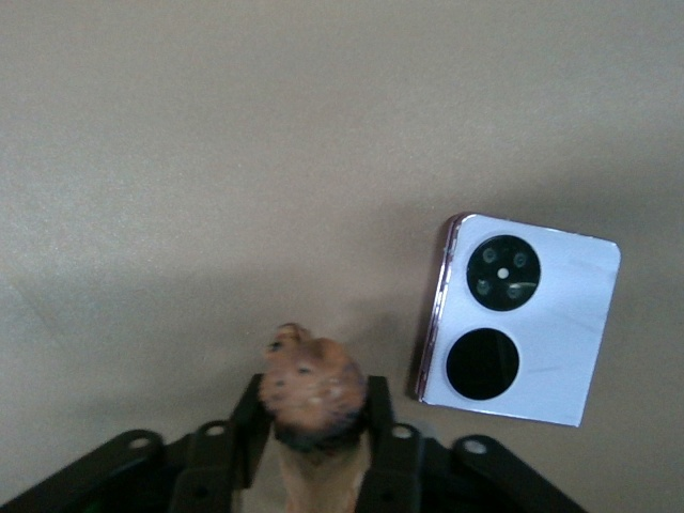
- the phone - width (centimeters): 7.3
